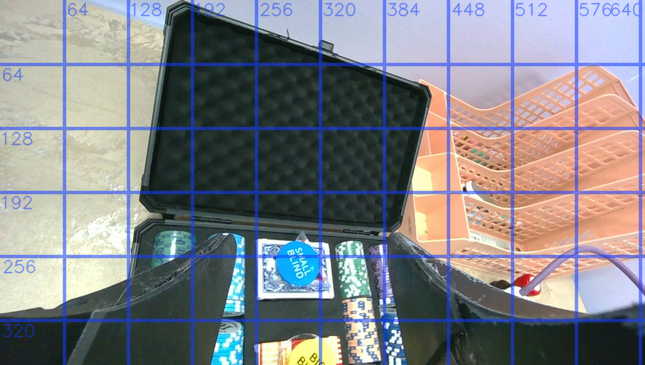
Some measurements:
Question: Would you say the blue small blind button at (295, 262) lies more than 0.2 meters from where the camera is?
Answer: yep

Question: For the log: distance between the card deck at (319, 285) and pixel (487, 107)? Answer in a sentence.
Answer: The vector from the card deck at (319, 285) to pixel (487, 107) has a length of 0.613 meters.

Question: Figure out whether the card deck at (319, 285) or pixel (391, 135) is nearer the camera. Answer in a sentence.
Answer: Comparing pixel (391, 135) and the card deck at (319, 285), the smaller distance from the camera belongs to the card deck at (319, 285).

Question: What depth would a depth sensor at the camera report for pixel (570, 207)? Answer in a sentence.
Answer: The camera sees pixel (570, 207) at a depth of 0.540 meters.

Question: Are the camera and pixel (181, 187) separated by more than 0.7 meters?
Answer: nope

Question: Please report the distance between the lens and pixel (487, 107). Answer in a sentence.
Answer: Pixel (487, 107) appears at a camera distance of 0.752 meters.

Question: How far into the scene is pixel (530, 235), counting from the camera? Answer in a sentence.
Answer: The camera sees pixel (530, 235) at a depth of 0.638 meters.

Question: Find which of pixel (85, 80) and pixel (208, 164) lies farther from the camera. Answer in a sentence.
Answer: Of pixel (85, 80) and pixel (208, 164), the camera is farther from pixel (85, 80).

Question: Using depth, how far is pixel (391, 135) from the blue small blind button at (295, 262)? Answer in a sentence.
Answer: The distance of pixel (391, 135) from the blue small blind button at (295, 262) is about 0.222 meters.

